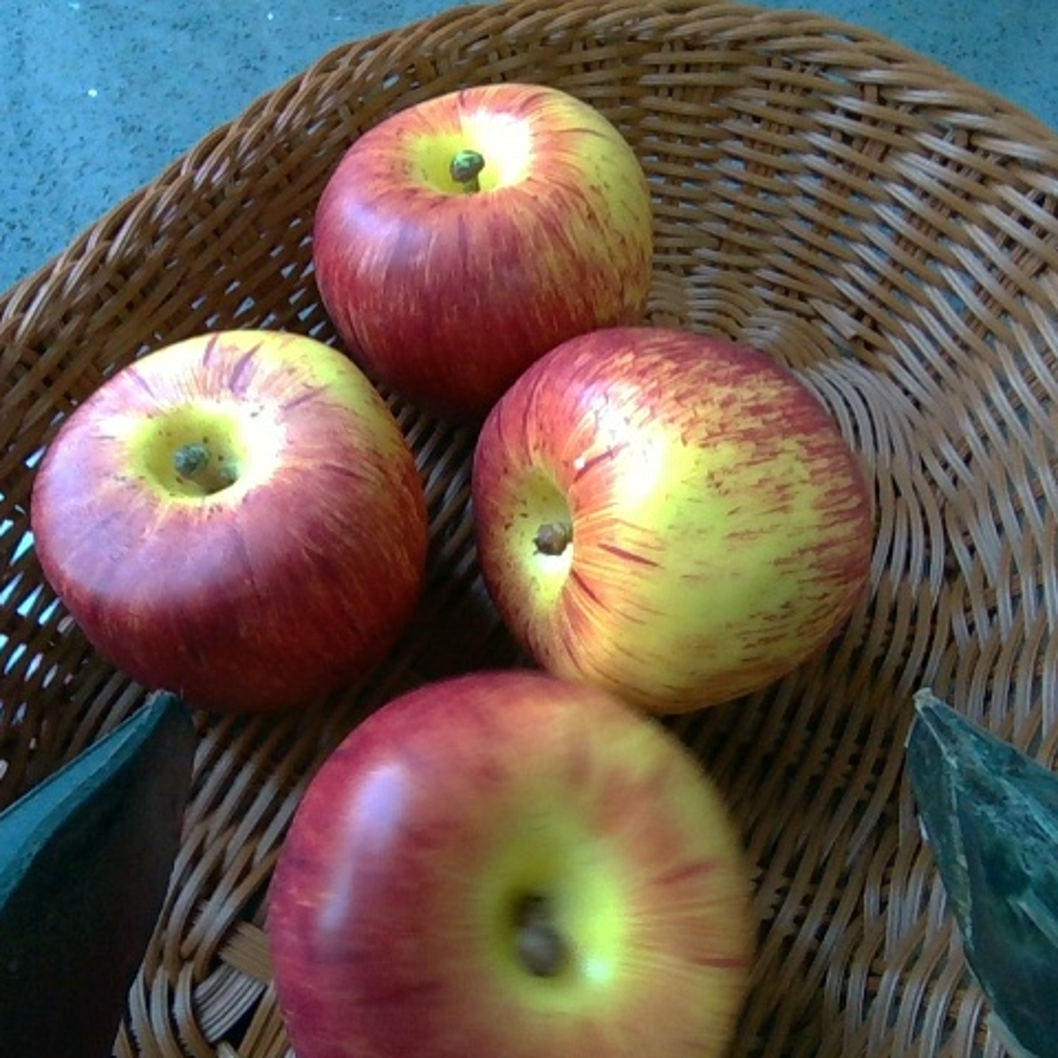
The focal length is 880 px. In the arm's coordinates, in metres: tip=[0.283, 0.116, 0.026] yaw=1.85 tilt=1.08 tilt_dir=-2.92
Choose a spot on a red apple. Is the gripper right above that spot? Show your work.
Red apple: pixel (514, 880)
Going straight down, the gripper lands at: (512, 770)
Offset right in the picture ≈ 0.001 m
Offset up in the picture ≈ -0.013 m
Picture right, in the arm's axes = (cos(yaw), sin(yaw)) = (cos(1.85), sin(1.85)) = (-0.276, 0.961)
Picture up, in the arm's axes = (-sin(yaw), cos(yaw)) = (-0.961, -0.276)
Move = offset right × picture right + offset up × picture up = 0.001 × (-0.276, 0.961) + (-0.013) × (-0.961, -0.276) = (0.012, 0.005) m
Target = tip + move = (0.283, 0.116) + (0.012, 0.005) = (0.295, 0.121) m
Distance to move = √(0.012² + 0.005²) = 0.013 m
Lined up (within 0.02 m)? 0.013 < 0.02, so yes
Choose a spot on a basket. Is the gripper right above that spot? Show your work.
Basket: pixel (871, 221)
Going straight down, the gripper lands at: (512, 770)
Offset right in the picture ≈ 0.108 m
Offset up in the picture ≈ 0.165 m
Picture right, in the arm's axes = (cos(yaw), sin(yaw)) = (cos(1.85), sin(1.85)) = (-0.276, 0.961)
Picture up, in the arm's axes = (-sin(yaw), cos(yaw)) = (-0.961, -0.276)
Move = offset right × picture right + offset up × picture up = 0.108 × (-0.276, 0.961) + 0.165 × (-0.961, -0.276) = (-0.188, 0.058) m
Target = tip + move = (0.283, 0.116) + (-0.188, 0.058) = (0.095, 0.174) m
Distance to move = √((-0.188)² + 0.058²) = 0.197 m
Lined up (within 0.02 m)? 0.197 ≥ 0.02, so no
